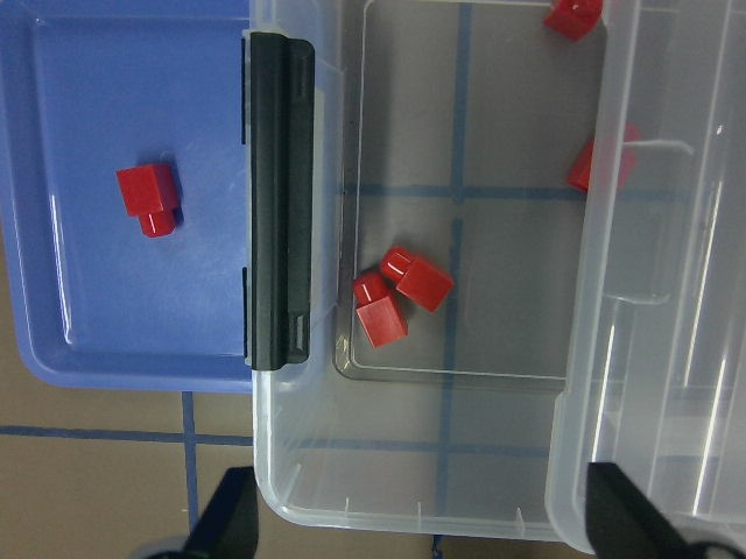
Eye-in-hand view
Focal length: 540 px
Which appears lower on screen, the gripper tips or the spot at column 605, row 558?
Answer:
the spot at column 605, row 558
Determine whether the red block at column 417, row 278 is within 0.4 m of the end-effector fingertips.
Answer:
yep
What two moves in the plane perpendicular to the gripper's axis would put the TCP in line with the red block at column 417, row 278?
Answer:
right 0.018 m / up 0.029 m
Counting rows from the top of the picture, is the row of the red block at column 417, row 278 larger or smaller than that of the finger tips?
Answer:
smaller
